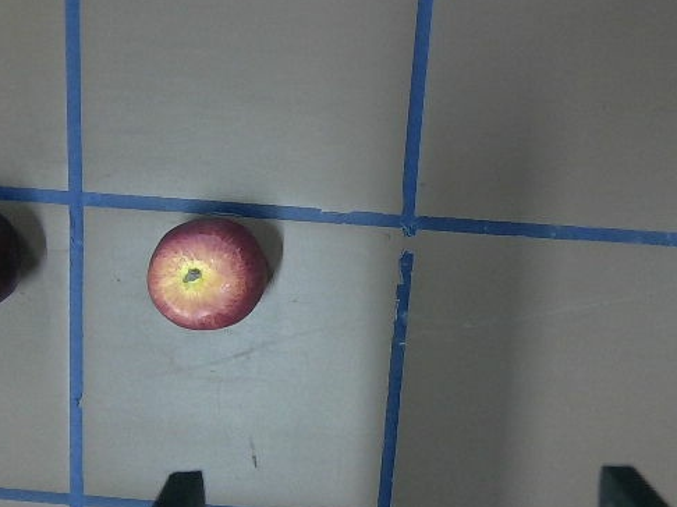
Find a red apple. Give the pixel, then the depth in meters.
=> (x=208, y=275), 0.411 m
